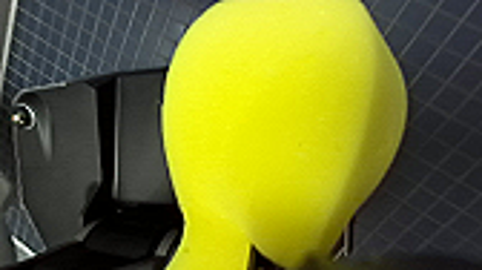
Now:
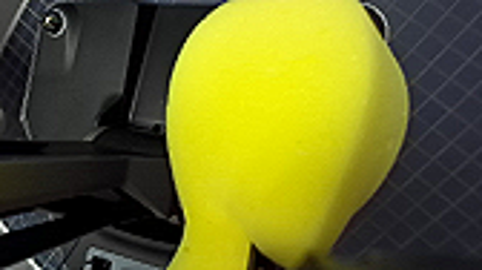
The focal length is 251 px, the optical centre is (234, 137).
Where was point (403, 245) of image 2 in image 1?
[414, 255]
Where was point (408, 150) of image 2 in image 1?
[410, 164]
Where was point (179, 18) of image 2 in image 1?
[140, 89]
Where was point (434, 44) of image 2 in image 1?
[426, 47]
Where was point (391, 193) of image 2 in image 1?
[396, 207]
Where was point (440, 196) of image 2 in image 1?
[449, 206]
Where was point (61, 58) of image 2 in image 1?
[40, 149]
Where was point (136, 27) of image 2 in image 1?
[98, 111]
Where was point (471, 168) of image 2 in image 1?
[481, 174]
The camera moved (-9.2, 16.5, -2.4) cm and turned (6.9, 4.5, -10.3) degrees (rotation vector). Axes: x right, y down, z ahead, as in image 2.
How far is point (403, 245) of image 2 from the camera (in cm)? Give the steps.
In image 1: (414, 255)
Lens distortion: small
Without the rotation = (414, 255) rotated by (-6.9, -4.5, 10.3) degrees = (371, 317)
Disparity in y = 317 - 245 = 72 px
Pixels from centre = 317 - 137 = 180 px
Depth = (focal length × move down - pixels from centre × move ahead) / disparity = (251 × 16.5 - 180 × (-2.4)) / 72 = (4141.5 - (-432)) / 72 = 4573.5 / 72 = 63.5 cm
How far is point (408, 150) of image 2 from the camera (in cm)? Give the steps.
In image 1: (410, 164)
Lens distortion: small
Without the rotation = (410, 164) rotated by (-6.9, -4.5, 10.3) degrees = (376, 222)
Disparity in y = 222 - 150 = 72 px
Pixels from centre = 222 - 137 = 85 px
Depth = (focal length × move down - pixels from centre × move ahead) / disparity = (251 × 16.5 - 85 × (-2.4)) / 72 = (4141.5 - (-204)) / 72 = 4345.5 / 72 = 60.4 cm
